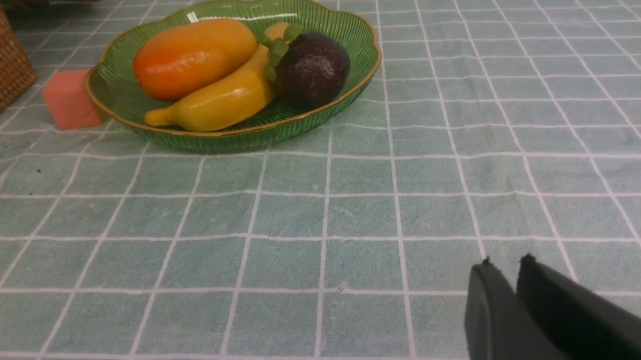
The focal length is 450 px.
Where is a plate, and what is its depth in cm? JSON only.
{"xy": [235, 137], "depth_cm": 32.1}
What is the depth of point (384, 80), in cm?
43.1
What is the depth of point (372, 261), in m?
0.273
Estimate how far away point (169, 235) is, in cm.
29.5
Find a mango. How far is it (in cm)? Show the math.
Pixel: (193, 55)
Opposite edges: (137, 80), (248, 28)
Apparent span = sqrt((248 - 137)**2 + (80 - 28)**2) = 123 px
True span ~ 10.7 cm
Depth = focal length * true span / apparent span = 450 * 10.7 / 123 = 39.1 cm
